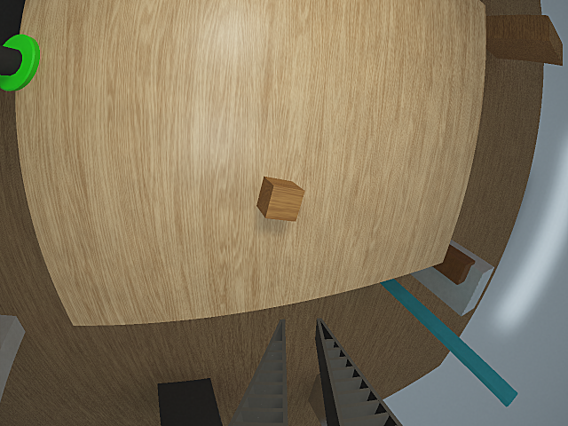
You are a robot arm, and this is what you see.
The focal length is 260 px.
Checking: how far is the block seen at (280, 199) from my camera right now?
40.3 centimeters

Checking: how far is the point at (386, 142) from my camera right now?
49.8 centimeters

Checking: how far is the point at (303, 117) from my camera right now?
41.9 centimeters

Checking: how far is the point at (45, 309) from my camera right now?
114.9 centimeters

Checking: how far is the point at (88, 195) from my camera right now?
33.7 centimeters

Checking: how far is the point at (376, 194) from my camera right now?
54.2 centimeters

